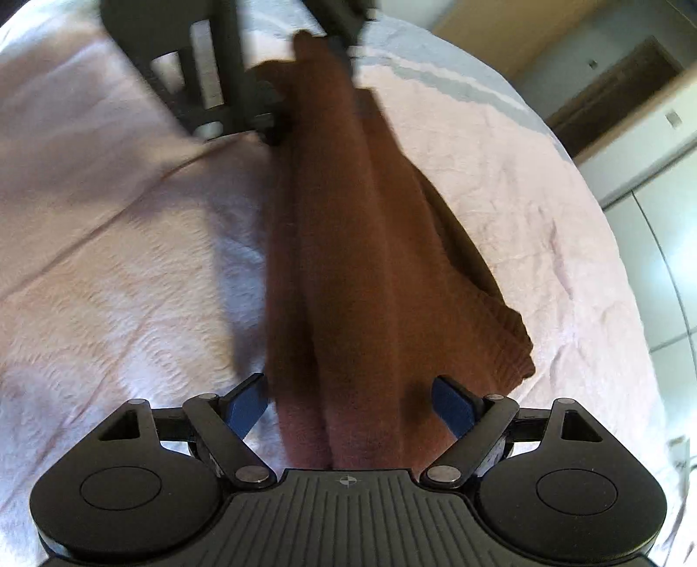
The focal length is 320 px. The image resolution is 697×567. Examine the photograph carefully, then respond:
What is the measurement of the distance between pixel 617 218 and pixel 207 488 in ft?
8.010

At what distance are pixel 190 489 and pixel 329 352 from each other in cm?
8.3

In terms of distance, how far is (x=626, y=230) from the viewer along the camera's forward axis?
153.8 cm

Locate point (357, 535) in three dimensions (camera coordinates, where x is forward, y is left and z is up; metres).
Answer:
(0.042, -0.001, -0.038)

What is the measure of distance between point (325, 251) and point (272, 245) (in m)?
0.031

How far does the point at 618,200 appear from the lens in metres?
1.569

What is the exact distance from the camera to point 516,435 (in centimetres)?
8.0

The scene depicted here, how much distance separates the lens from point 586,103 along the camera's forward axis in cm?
185.8

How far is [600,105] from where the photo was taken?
1.750 m

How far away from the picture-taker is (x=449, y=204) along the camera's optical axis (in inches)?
11.81

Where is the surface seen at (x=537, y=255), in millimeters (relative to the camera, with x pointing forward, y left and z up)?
(386, -250, 62)

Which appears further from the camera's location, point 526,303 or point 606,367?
point 606,367

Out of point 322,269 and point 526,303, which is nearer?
point 322,269

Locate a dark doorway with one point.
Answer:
(618,82)

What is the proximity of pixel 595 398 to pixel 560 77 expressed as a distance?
305.8 cm

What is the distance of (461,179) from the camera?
0.341 meters

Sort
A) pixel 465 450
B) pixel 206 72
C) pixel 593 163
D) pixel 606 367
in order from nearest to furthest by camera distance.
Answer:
pixel 465 450
pixel 206 72
pixel 606 367
pixel 593 163

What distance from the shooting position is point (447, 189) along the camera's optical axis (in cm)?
31.1

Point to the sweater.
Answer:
(348, 240)
